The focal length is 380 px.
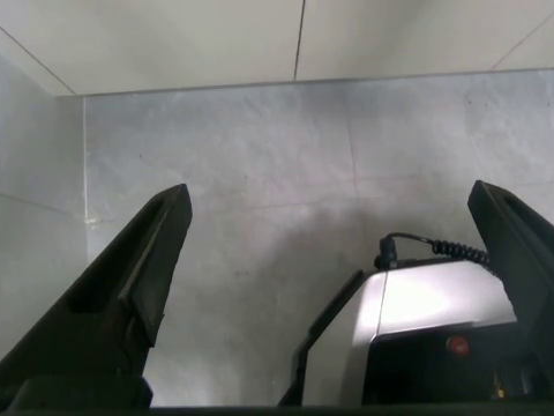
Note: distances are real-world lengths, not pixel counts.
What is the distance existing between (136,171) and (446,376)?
2.256ft

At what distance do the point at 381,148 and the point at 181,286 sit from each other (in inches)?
20.41

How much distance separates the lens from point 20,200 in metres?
0.61

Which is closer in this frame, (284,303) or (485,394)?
(485,394)

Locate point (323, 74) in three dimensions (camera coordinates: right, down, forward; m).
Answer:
(0.091, -0.257, 0.723)

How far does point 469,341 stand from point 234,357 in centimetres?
43.8

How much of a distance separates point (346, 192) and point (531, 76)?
1.808 ft

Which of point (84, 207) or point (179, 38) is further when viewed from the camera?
point (84, 207)

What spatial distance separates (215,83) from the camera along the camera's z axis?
2.371 ft

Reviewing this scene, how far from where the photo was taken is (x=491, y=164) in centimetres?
82.7

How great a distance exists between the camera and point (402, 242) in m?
0.78

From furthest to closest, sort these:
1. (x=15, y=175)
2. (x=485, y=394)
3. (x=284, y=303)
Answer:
(x=284, y=303), (x=15, y=175), (x=485, y=394)

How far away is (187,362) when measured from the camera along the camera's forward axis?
0.74 meters

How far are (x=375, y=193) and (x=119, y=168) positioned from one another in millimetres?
547

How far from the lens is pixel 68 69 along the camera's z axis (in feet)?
2.05

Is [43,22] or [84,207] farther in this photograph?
[84,207]

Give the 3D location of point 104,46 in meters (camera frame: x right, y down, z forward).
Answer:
(-0.252, -0.237, 0.573)

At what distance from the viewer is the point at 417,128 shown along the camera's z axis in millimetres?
840

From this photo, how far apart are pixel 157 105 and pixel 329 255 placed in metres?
0.49

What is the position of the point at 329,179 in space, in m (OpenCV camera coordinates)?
(0.116, -0.061, 0.816)

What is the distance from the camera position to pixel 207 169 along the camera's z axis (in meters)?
0.82

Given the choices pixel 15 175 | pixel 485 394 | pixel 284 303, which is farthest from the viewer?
pixel 284 303

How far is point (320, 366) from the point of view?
21.09 inches
